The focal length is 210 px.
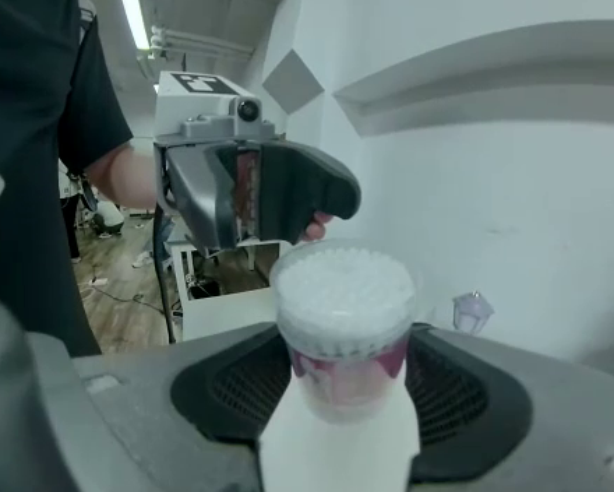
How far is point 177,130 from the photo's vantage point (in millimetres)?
141

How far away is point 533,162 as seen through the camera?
286 millimetres

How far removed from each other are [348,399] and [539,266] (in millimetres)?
551

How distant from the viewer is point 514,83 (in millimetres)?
267

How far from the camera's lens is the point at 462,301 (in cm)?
32.4

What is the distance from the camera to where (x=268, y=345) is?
9.5 cm

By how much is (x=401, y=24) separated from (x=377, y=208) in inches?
25.18

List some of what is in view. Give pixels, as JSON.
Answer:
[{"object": "cotton swab container", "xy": [345, 310]}]

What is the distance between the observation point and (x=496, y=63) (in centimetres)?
27.3

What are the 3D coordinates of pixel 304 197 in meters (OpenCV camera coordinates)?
(-0.002, -0.035, 0.153)

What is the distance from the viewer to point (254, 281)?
2311 millimetres

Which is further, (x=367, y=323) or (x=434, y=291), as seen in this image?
(x=434, y=291)

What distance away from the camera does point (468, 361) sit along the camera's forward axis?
0.191 feet

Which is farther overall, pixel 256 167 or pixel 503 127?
pixel 503 127

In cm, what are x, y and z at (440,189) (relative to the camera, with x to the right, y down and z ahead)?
(39.4, -16.4, 52.9)

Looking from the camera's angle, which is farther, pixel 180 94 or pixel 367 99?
pixel 367 99

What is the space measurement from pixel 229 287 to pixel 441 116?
2243 mm

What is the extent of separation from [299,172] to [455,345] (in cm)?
14.2
